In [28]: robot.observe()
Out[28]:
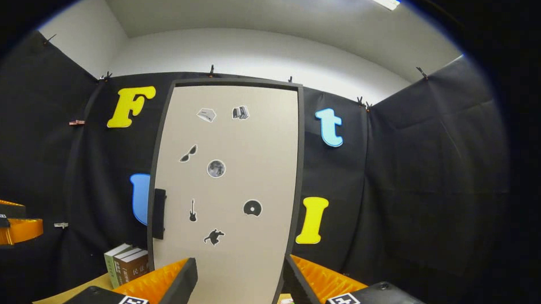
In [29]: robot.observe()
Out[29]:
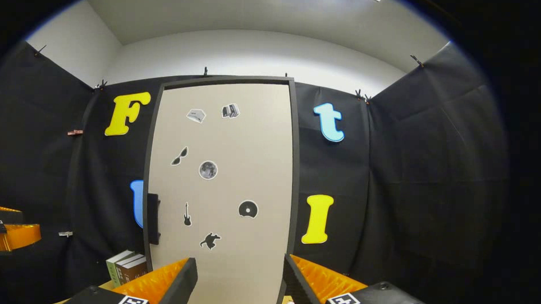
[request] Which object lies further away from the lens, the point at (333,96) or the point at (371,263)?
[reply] the point at (333,96)
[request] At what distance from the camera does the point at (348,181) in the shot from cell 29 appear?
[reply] 42.9 cm
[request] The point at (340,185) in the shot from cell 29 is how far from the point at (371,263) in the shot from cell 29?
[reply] 24.0 cm
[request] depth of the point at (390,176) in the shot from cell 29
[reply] 36.9 cm
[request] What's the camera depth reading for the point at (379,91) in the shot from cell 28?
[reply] 66.1 cm
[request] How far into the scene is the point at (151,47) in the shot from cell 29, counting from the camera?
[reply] 68.7 cm
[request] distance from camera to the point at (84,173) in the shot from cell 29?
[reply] 38.3 cm
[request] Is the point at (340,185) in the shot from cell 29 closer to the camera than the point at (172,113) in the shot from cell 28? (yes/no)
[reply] no
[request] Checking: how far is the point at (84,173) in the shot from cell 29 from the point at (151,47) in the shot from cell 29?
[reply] 79.3 cm
